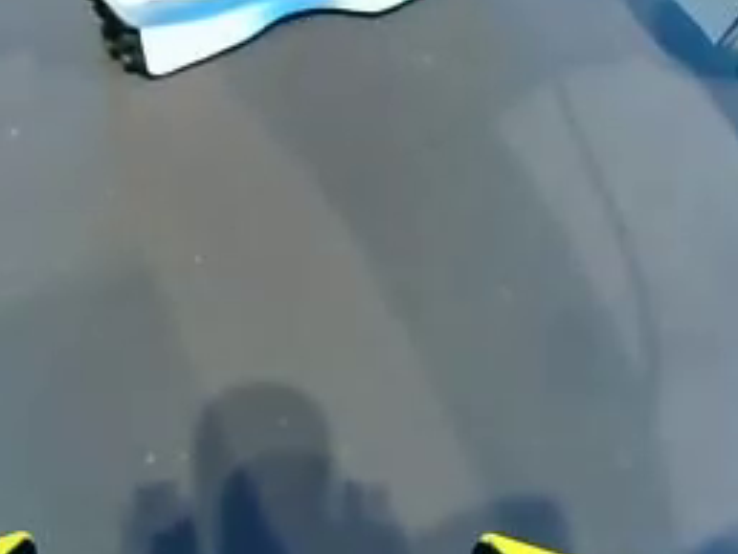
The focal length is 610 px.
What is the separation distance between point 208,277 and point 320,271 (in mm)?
61

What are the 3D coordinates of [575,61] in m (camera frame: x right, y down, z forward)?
(0.156, -0.157, 0.410)

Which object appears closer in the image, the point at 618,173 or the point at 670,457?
the point at 670,457

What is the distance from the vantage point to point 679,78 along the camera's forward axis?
42.5 cm

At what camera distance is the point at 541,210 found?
14.26 inches

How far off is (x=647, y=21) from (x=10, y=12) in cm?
50.5

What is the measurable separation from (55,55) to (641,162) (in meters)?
0.407

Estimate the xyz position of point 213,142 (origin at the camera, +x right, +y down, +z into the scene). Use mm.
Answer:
(-90, -81, 347)

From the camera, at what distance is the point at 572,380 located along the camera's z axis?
0.330m

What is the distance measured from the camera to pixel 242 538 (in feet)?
0.909

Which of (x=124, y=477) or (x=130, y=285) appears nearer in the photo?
(x=124, y=477)

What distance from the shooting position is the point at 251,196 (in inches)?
13.32

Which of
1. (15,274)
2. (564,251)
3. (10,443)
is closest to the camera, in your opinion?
(10,443)

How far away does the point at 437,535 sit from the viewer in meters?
0.292

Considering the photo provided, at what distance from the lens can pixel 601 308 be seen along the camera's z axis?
0.347m

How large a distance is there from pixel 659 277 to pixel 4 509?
0.410m

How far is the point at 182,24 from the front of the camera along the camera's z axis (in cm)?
33.7

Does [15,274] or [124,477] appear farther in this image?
[15,274]

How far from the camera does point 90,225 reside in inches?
12.57

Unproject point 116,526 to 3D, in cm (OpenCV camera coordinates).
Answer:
(-12.4, 12.7, 26.8)

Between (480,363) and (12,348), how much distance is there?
25.8 cm

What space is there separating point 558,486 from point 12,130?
1.289 feet

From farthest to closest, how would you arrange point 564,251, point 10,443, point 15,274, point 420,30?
point 420,30
point 564,251
point 15,274
point 10,443
